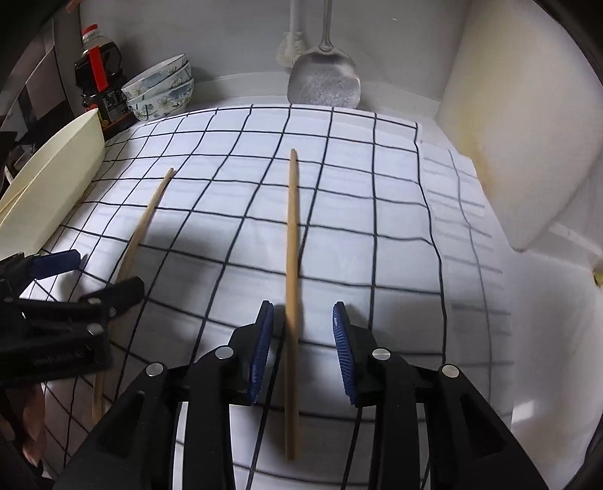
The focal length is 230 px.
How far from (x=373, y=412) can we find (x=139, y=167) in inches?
12.21

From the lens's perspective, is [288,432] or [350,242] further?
[350,242]

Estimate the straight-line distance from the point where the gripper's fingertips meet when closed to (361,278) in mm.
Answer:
42

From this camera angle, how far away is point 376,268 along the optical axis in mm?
137

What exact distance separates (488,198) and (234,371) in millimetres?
268

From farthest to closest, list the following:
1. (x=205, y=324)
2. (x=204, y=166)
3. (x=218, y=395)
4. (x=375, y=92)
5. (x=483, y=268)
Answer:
(x=375, y=92) → (x=204, y=166) → (x=483, y=268) → (x=205, y=324) → (x=218, y=395)

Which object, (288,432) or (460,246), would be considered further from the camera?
(460,246)

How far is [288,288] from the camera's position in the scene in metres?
0.132

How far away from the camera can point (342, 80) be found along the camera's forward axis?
21.5 cm

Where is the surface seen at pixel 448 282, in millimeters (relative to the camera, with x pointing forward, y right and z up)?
(133, 98, -17)

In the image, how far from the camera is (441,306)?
0.395ft

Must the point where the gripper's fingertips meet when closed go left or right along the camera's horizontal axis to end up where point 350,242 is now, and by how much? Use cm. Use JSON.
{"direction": "right", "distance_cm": 3.0}

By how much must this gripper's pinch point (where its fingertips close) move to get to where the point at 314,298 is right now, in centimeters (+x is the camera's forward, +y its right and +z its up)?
(0.0, 0.5, 1.3)

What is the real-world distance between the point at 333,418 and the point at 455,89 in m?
0.401

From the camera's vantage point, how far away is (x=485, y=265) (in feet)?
0.470

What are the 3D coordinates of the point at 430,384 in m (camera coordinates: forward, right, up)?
(0.063, 0.045, -0.044)

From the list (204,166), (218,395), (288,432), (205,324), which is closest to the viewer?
(218,395)

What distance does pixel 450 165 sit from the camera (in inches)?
7.59

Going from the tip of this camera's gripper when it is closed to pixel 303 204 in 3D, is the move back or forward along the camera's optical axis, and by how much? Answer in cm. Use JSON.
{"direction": "forward", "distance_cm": 3.8}

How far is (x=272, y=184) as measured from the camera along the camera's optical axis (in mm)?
180

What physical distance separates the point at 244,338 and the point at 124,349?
95mm

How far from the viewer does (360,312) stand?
124mm

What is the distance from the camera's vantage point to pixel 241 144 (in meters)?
0.211

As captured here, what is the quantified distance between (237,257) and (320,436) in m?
0.115

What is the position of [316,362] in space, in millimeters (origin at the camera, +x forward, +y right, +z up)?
(111, 7, -54)

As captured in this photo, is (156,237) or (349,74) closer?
(156,237)

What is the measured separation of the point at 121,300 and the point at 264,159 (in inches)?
6.52
